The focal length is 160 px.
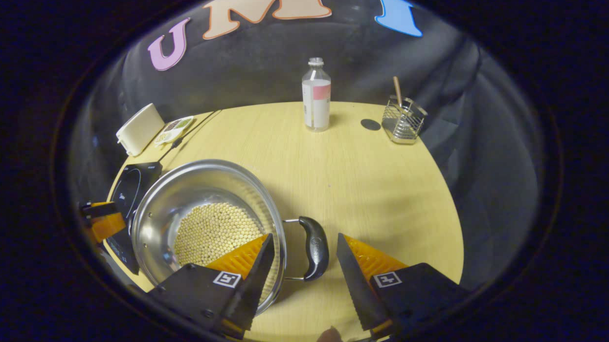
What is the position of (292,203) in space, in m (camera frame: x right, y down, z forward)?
(-0.020, 0.058, 0.246)

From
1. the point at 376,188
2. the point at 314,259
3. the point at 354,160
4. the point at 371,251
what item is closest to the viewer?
the point at 371,251

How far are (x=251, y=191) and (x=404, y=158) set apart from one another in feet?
1.03

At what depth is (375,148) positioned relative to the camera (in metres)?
0.32

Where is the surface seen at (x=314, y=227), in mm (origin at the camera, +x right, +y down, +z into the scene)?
(10, 67, 152)

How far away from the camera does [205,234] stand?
0.21m

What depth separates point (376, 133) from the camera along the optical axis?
0.35 m

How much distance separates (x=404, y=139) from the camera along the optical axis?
30.4 cm

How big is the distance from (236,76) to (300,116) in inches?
10.83

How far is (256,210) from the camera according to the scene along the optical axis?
8.18 inches

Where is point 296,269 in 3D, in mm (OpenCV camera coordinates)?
(-12, 154, 176)

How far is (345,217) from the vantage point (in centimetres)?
22.5

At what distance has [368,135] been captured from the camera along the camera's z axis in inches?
13.69

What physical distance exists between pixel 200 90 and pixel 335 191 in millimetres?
604

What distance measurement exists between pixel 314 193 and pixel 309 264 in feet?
0.47

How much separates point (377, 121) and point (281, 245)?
416 millimetres

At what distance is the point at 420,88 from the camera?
1.126 feet

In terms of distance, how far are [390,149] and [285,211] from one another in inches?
10.55

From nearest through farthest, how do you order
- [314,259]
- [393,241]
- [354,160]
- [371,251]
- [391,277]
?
1. [391,277]
2. [371,251]
3. [314,259]
4. [393,241]
5. [354,160]

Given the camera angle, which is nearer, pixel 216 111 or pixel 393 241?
pixel 393 241

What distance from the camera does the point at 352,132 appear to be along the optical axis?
35.7 cm

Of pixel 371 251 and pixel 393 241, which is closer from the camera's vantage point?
pixel 371 251
